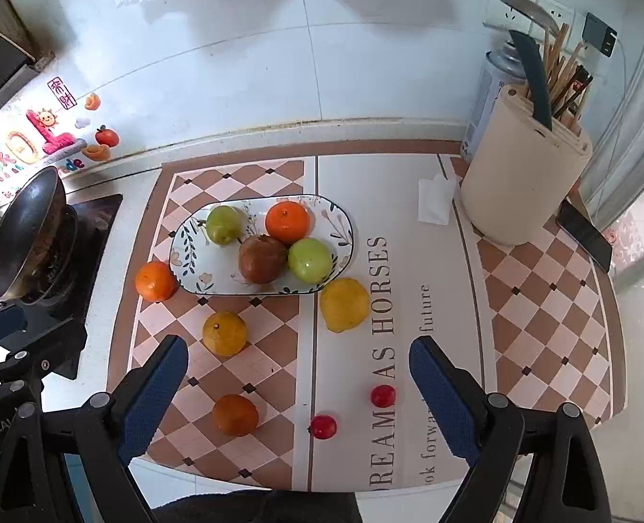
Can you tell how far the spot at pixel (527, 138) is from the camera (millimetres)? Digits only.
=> 251
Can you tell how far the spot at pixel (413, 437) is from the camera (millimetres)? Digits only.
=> 305
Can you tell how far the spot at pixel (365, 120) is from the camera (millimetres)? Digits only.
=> 481
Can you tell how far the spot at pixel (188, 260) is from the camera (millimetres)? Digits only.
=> 422
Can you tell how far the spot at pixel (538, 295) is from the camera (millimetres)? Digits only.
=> 362
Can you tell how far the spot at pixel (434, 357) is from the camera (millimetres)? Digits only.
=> 96
